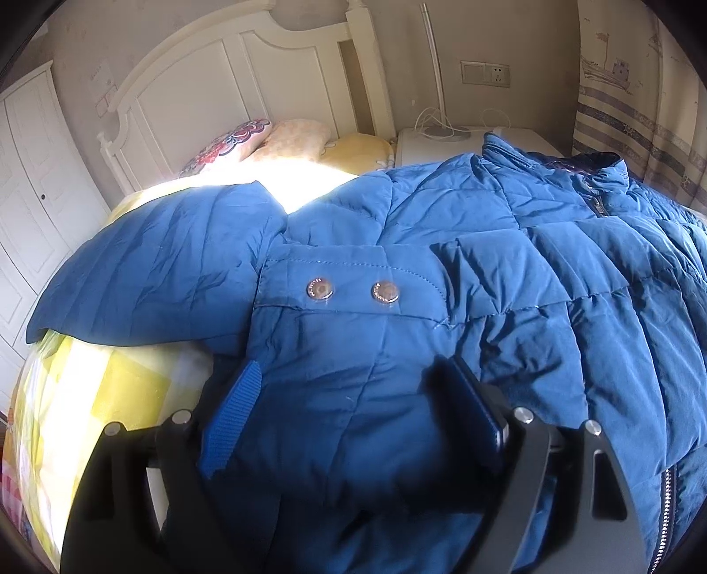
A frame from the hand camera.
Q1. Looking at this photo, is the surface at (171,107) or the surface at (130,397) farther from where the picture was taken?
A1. It would be the surface at (171,107).

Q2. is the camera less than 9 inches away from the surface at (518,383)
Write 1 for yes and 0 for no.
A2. 1

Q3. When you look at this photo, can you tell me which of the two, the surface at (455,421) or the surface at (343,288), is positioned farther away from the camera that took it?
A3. The surface at (343,288) is farther.

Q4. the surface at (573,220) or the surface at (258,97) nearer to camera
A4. That's the surface at (573,220).

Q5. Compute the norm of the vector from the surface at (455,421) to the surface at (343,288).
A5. Around 3.0 inches.

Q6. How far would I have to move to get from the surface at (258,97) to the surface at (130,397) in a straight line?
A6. They're about 39.8 inches apart.

